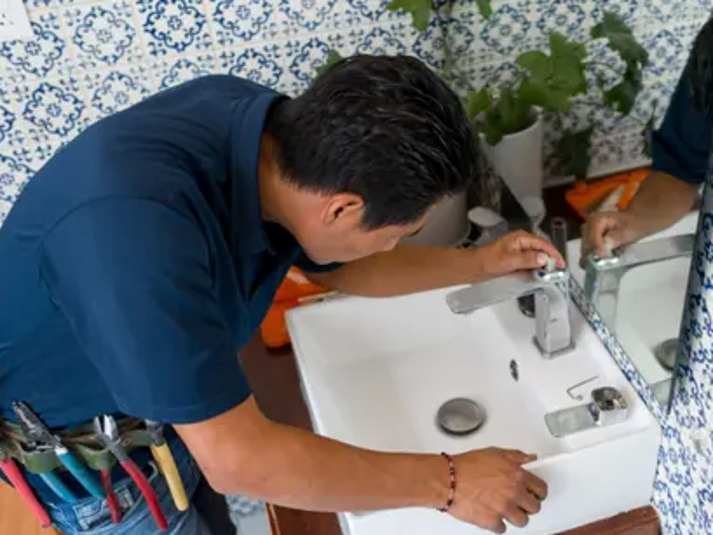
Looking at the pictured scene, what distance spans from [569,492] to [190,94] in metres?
0.69

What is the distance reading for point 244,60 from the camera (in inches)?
59.0

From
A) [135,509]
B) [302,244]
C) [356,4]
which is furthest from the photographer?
[356,4]

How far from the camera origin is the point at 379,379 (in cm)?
134

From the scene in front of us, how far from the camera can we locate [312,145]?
0.89 m

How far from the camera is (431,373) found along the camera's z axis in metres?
1.33

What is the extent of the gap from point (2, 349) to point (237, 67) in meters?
0.67

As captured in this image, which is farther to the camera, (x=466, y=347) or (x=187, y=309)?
(x=466, y=347)

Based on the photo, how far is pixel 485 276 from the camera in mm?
1233

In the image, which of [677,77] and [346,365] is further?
[346,365]

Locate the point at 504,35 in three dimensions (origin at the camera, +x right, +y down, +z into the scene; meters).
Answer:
(0.27, -0.42, 1.46)

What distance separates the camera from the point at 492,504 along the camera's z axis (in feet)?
3.18

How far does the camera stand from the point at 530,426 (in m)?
1.19

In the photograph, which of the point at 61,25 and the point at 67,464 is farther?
the point at 61,25

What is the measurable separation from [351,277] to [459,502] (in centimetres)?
42

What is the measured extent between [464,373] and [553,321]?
0.67 feet

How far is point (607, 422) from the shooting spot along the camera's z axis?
41.9 inches

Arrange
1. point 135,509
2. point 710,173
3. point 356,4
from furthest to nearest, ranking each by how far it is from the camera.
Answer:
point 356,4 → point 135,509 → point 710,173

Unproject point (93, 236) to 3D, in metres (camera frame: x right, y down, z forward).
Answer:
(-0.24, -0.03, 0.80)

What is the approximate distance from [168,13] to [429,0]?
17.3 inches

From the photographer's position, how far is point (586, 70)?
48.8 inches

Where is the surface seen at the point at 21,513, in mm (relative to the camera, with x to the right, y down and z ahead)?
(-862, 638, 2264)

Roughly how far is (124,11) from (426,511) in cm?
95
